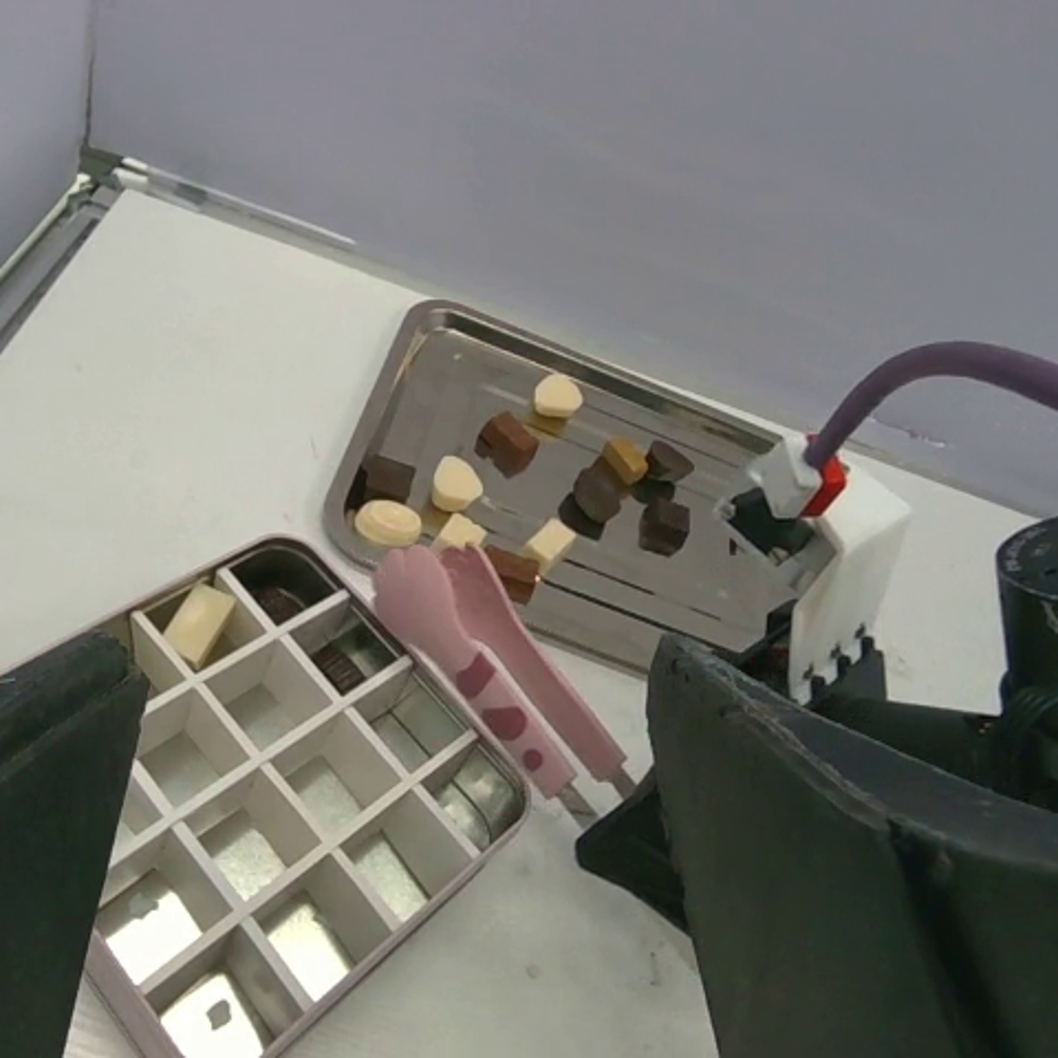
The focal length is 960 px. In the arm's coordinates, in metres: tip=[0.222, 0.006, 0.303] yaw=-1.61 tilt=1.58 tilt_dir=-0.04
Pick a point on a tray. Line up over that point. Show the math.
Tray: pixel (327, 803)
Going straight down, the gripper lands at: (181, 1055)
Gap right in the picture ~ 0.047 m
Gap up in the picture ~ 0.101 m
Picture right, in the arm's axes = (cos(yaw), sin(yaw)) = (cos(-1.61), sin(-1.61)) = (-0.039, -0.999)
Picture up, in the arm's axes = (-sin(yaw), cos(yaw)) = (0.999, -0.039)
Move = gap right * picture right + gap up * picture up = 0.047 * (-0.039, -0.999) + 0.101 * (0.999, -0.039) = (0.099, -0.051) m
New position = tip + move = (0.222, 0.006) + (0.099, -0.051) = (0.321, -0.045) m
Distance to move = sqrt(0.099**2 + (-0.051)**2) = 0.111 m
Lined up to begin with (within 0.02 m)? 0.111 >= 0.02, so no
